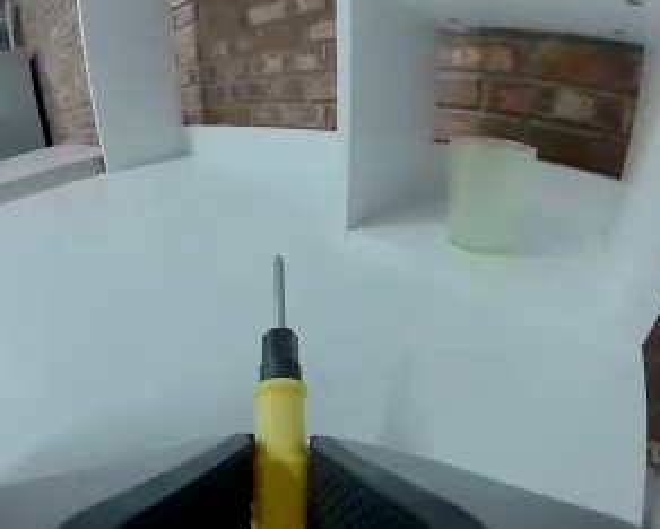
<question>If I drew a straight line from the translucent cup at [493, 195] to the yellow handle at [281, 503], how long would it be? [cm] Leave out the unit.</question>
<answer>29.3</answer>
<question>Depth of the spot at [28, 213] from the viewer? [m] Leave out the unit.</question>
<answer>0.519</answer>
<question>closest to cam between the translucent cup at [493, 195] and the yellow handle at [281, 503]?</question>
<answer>yellow handle</answer>
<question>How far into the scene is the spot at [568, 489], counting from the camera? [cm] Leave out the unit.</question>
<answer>13.7</answer>
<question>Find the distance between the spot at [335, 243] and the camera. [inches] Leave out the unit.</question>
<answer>14.5</answer>
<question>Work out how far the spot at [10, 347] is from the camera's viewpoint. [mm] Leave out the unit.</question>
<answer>205</answer>
